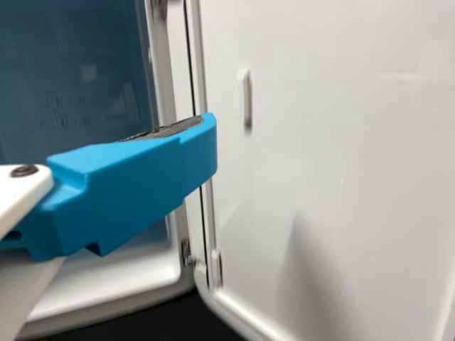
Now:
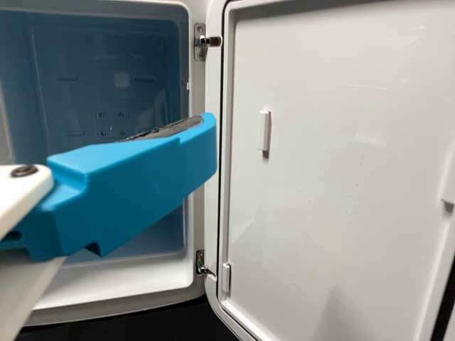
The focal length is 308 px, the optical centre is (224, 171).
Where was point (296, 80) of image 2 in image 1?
[275, 32]
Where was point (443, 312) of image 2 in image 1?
out of view
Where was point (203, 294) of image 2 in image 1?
[193, 288]
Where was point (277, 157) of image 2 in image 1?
[261, 125]
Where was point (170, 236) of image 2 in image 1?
[153, 227]
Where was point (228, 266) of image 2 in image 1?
[217, 252]
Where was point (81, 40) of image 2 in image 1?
[25, 18]
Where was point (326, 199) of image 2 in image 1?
[322, 170]
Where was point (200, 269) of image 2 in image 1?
[187, 262]
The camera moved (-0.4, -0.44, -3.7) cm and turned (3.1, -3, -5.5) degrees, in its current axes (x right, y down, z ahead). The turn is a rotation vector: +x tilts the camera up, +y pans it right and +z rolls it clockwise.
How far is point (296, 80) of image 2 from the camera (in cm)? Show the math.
Same point in image 1: (275, 32)
Lens distortion: small
With the camera's turn undone = (275, 32) rotated by (-3.1, 3, 5.5) degrees = (303, 56)
Disparity in y = 56 - 80 = -24 px
Pixels from centre = 56 - 171 = -115 px
Depth = (focal length · move down - pixels from centre · move ahead) / disparity = (308 · (-0.44) - (-115) · (-3.7)) / (-24) = (-135.52 - 425.5) / (-24) = -561.02 / (-24) = 23.4 cm
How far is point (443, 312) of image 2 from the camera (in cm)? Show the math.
Same point in image 1: out of view, so can't triangulate
Depth by eye ≈ 18.5 cm
